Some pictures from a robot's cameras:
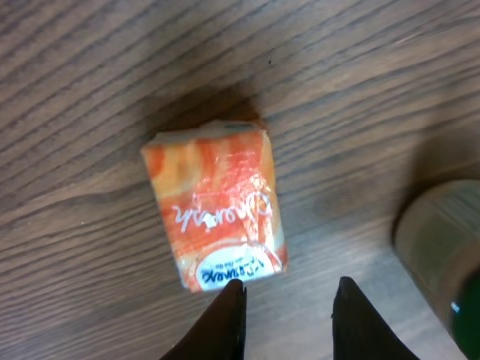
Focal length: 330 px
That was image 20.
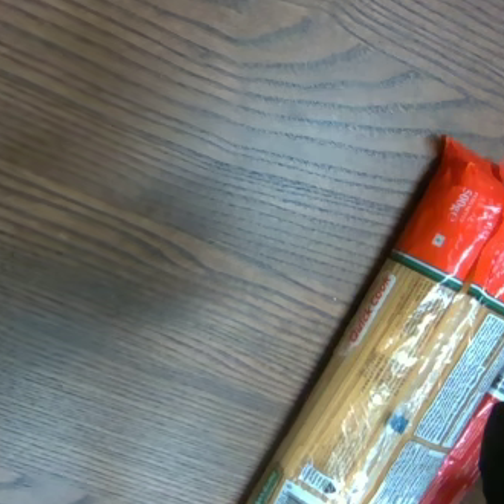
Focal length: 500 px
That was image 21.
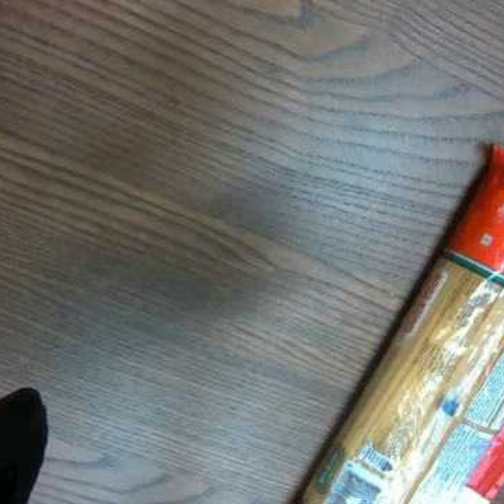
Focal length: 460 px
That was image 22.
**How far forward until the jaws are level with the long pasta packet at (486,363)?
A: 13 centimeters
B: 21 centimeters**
A

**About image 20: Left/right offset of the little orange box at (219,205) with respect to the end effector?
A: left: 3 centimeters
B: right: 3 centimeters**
A

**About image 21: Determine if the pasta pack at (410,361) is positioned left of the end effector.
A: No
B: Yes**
A

